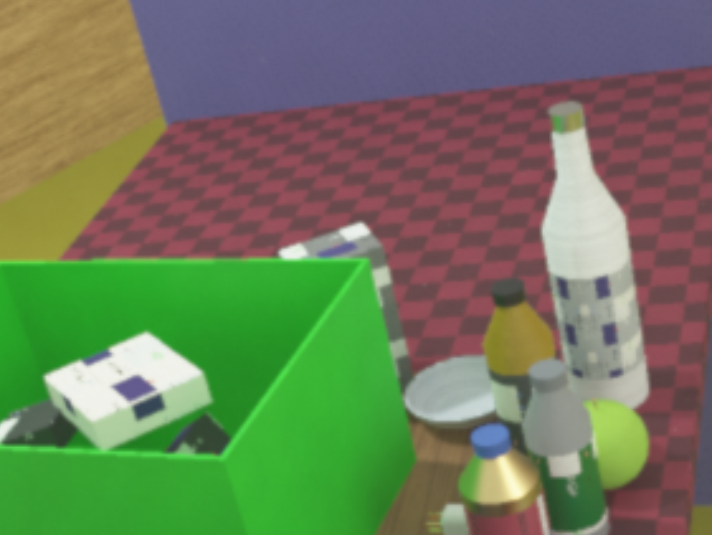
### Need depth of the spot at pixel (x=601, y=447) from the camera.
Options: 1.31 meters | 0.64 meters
1.31 meters

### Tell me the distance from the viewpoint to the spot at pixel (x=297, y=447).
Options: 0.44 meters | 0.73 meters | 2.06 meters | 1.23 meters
1.23 meters

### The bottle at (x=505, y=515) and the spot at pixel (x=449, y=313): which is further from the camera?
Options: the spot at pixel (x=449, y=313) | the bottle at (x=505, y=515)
the spot at pixel (x=449, y=313)

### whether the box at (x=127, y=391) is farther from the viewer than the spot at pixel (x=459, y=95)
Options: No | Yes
No

